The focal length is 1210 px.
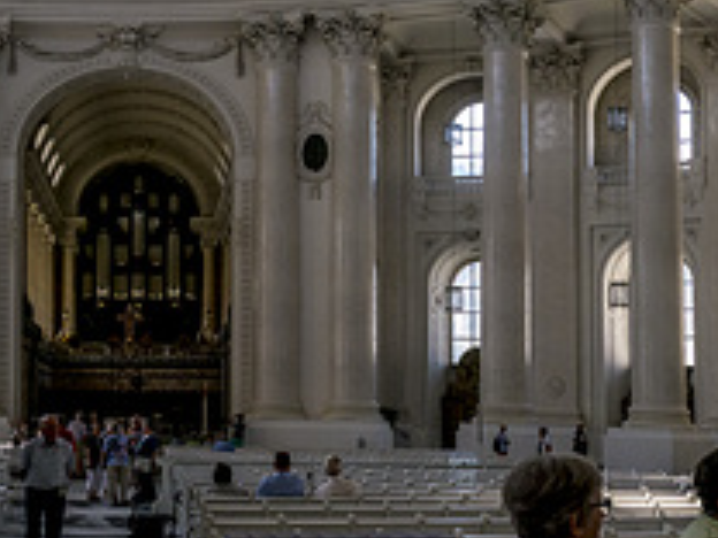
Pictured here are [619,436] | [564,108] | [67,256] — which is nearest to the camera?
[619,436]

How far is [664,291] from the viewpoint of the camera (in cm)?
2557

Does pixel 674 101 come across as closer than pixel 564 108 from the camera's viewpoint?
Yes

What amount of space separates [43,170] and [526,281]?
1588cm

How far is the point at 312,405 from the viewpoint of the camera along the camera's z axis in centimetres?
2793

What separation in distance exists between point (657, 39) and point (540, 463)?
2386 cm

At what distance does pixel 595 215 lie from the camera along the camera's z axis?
105ft

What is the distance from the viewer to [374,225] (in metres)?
28.7

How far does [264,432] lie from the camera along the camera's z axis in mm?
27447

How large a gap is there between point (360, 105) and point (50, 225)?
16.2 m

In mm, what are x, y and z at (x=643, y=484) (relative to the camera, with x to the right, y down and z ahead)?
(3774, 2978, 17609)

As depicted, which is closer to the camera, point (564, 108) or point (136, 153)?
point (564, 108)

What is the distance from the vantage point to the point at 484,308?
89.8 feet

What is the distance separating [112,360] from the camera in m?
33.6

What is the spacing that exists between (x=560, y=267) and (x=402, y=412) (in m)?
5.46

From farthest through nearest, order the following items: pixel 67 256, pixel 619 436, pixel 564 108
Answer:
pixel 67 256
pixel 564 108
pixel 619 436

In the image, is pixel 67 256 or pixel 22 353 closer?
pixel 22 353

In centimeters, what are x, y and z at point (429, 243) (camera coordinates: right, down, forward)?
(170, -64, 3272)

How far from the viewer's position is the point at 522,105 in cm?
2762

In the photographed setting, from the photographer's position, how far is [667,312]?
2558cm

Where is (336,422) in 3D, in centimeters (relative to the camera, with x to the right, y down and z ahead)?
(-54, 342, 2729)

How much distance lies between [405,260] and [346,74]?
603 cm

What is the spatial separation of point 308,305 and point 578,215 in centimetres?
756
